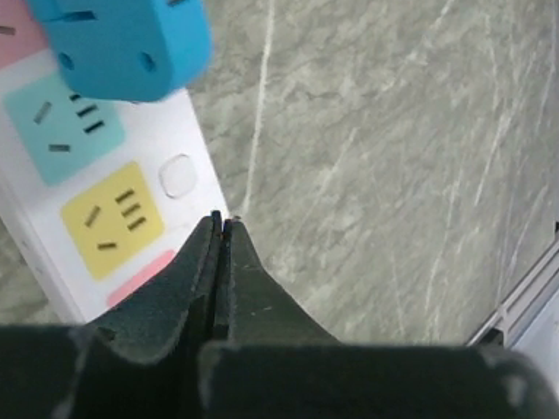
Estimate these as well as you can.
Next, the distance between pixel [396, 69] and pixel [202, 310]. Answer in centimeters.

Roughly 30.9 cm in a straight line.

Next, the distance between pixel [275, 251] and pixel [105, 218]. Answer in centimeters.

Roughly 13.5 cm in a straight line.

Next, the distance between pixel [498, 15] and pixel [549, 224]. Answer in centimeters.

Roughly 29.1 cm in a straight line.

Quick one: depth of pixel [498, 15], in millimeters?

Approximately 452 mm.

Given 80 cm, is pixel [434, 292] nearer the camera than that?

yes

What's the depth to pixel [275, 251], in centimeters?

Maybe 32.4 cm.

